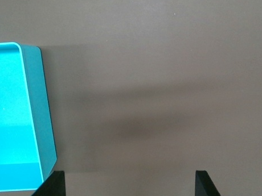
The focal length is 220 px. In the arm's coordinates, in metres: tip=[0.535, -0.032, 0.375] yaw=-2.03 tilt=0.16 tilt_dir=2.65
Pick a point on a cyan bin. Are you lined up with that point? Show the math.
Cyan bin: pixel (40, 100)
Going straight down, the gripper lands at: (140, 78)
Gap right in the image ≈ -0.227 m
Gap up in the image ≈ -0.037 m
Image right, in the arm's axes = (cos(yaw), sin(yaw)) = (cos(-2.03), sin(-2.03)) = (-0.443, -0.896)
Image up, in the arm's axes = (-sin(yaw), cos(yaw)) = (0.896, -0.443)
Move = gap right × image right + gap up × image up = -0.227 × (-0.443, -0.896) + (-0.037) × (0.896, -0.443) = (0.067, 0.220) m
Target = tip + move = (0.535, -0.032) + (0.067, 0.220) = (0.602, 0.188) m
Distance to move = √(0.067² + 0.220²) = 0.230 m
Lined up (within 0.02 m)? 0.230 ≥ 0.02, so no
